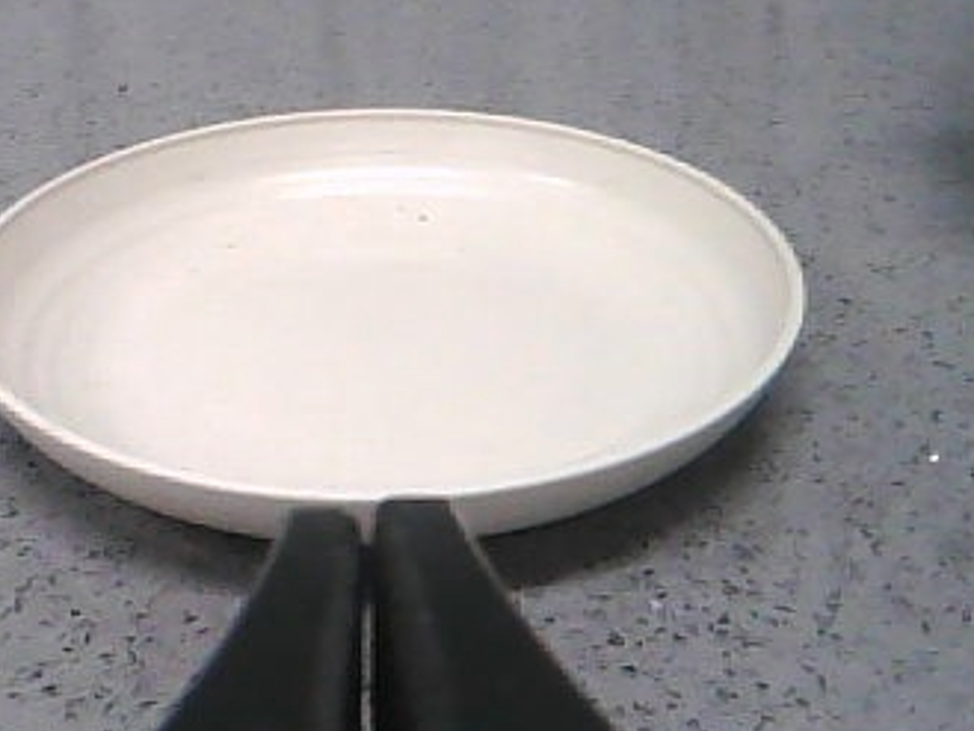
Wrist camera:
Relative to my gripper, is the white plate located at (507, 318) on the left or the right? Should be right.
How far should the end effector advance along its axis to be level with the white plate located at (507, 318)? Close to 22.8 centimeters.
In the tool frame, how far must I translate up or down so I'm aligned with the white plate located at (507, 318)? You'd move 8.1 centimeters down.
